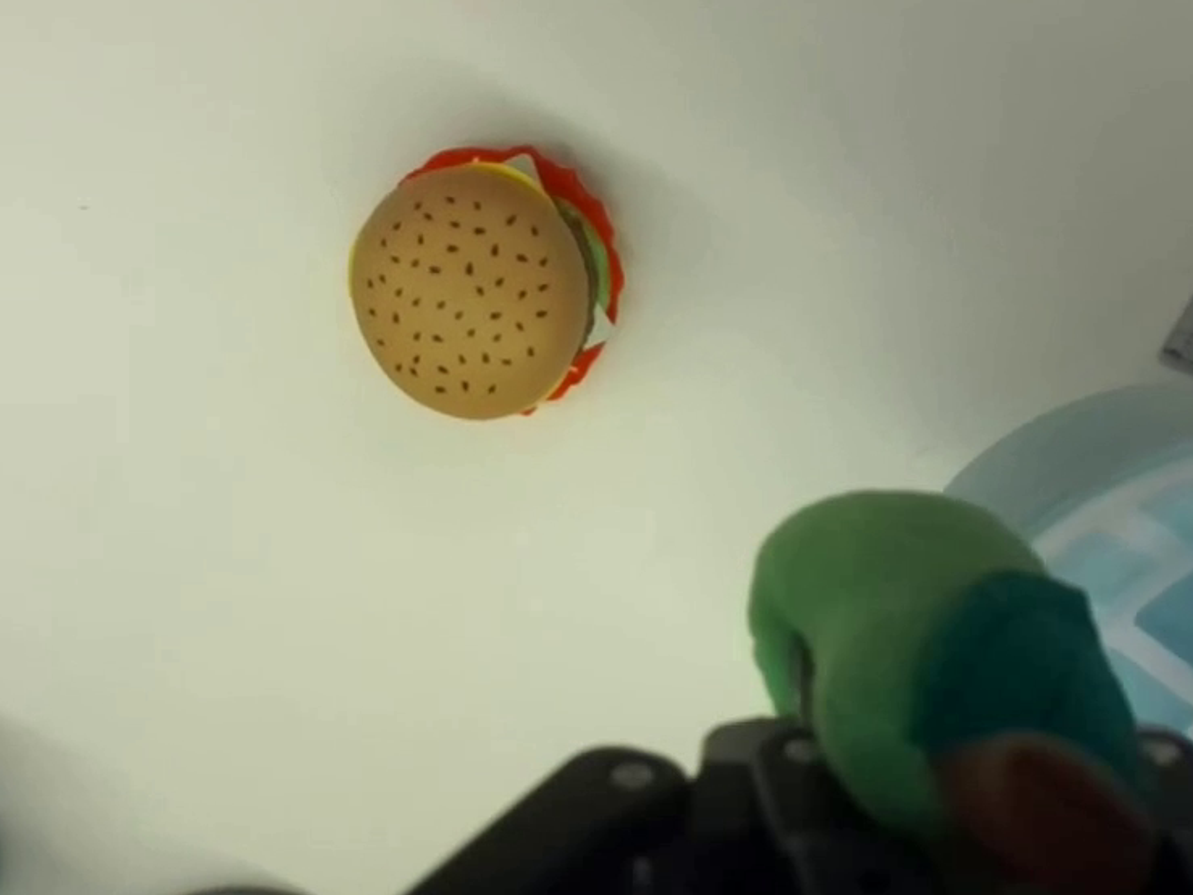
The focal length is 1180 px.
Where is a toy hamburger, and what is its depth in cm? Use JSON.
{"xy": [481, 260], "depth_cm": 30.9}
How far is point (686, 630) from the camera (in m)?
0.397
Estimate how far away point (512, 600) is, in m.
0.399
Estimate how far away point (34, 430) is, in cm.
39.5
